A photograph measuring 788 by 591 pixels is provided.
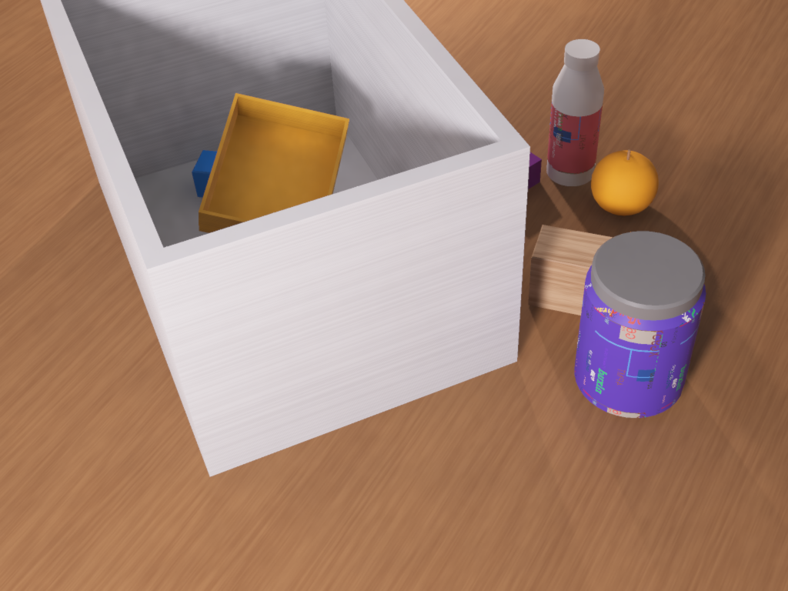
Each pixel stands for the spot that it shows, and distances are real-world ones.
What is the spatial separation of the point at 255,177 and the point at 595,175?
0.31 meters

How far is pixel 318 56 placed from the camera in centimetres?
102.6

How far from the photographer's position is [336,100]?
1.06m

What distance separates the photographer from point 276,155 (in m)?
0.89

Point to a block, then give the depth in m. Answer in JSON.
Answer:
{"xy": [562, 268], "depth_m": 0.853}

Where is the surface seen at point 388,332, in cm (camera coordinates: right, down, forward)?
(-0.4, 2.7, 76.4)

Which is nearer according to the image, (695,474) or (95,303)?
(695,474)

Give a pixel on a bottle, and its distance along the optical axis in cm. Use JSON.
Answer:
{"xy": [575, 115], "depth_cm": 94.1}

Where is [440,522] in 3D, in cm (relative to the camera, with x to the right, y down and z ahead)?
(3.3, 16.2, 75.5)

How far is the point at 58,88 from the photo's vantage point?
3.778 feet

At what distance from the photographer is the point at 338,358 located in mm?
760

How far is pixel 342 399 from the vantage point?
794 millimetres

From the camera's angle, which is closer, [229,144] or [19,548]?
[19,548]

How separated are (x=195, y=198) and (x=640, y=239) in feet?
1.46

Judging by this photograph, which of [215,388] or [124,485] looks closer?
[215,388]

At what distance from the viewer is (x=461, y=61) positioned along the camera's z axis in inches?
45.36

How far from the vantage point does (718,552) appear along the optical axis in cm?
72.8

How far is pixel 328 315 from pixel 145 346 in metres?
0.23

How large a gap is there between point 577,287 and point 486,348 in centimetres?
9.8
